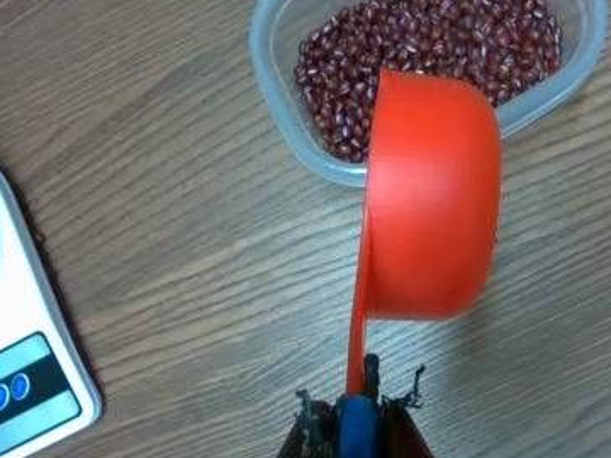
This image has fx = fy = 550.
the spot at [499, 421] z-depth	11.6 in
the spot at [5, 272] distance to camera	13.7 in
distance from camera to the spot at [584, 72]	9.2 in
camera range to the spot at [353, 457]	2.9 in
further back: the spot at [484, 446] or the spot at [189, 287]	the spot at [189, 287]
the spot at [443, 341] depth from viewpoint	12.0 in
